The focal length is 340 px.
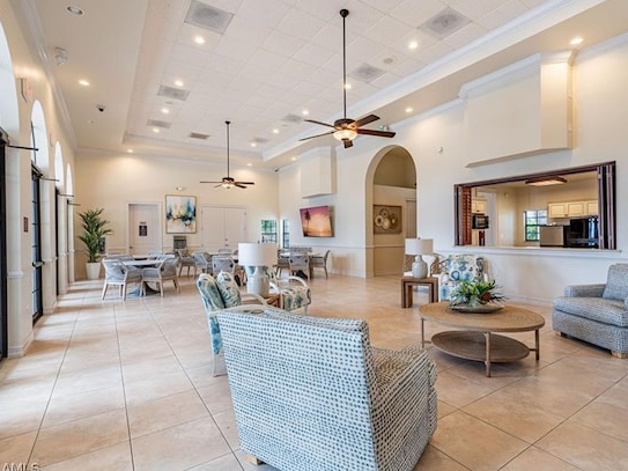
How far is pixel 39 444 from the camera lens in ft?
7.25

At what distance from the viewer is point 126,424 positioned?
2414 millimetres

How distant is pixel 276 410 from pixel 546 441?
5.52 ft

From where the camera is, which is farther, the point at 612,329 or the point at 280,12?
the point at 280,12

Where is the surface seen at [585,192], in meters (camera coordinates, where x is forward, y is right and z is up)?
(8.21, 6.81, 1.07)

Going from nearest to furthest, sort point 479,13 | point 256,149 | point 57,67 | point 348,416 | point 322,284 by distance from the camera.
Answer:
1. point 348,416
2. point 479,13
3. point 57,67
4. point 322,284
5. point 256,149

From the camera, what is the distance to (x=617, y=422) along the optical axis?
85.8 inches

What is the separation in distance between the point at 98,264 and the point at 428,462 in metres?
10.4

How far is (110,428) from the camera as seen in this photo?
7.75 ft

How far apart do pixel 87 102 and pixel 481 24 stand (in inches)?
274

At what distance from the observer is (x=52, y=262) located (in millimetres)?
5821

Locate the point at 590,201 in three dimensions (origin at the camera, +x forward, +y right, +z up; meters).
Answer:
(8.06, 6.79, 0.82)

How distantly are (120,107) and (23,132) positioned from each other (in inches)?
134

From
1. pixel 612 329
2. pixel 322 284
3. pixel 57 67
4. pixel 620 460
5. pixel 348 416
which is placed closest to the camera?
pixel 348 416

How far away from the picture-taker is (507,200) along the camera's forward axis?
31.0 ft

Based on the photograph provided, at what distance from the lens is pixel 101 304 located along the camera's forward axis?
6.37 metres

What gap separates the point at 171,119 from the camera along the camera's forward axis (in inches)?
338

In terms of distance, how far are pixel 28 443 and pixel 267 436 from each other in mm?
1626

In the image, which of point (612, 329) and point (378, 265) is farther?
point (378, 265)

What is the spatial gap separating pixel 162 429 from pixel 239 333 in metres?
1.18

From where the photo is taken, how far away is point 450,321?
3.08m

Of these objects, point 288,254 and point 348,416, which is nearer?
point 348,416

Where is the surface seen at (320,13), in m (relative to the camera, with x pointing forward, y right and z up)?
(4.46, 0.10, 2.90)
